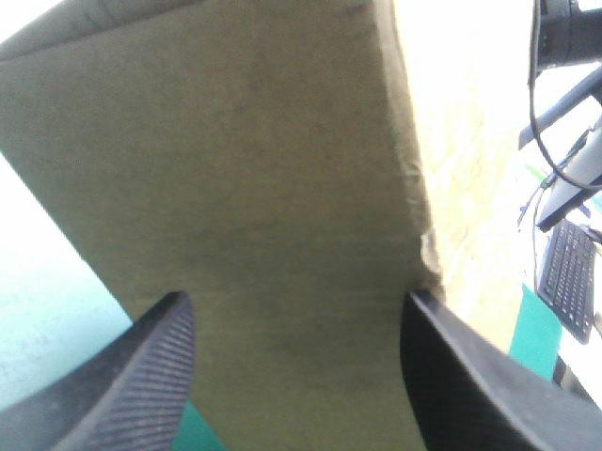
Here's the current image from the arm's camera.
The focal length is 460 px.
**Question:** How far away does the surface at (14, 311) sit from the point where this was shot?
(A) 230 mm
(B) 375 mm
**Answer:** B

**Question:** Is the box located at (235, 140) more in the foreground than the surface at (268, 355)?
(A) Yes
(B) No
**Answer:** A

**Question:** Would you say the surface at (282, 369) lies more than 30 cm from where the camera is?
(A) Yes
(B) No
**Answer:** B

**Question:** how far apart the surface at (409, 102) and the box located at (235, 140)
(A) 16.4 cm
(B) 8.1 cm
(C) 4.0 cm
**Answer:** C

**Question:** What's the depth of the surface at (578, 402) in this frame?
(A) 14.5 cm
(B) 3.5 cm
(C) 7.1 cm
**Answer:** C

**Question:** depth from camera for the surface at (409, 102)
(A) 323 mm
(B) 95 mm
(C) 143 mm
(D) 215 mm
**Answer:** B

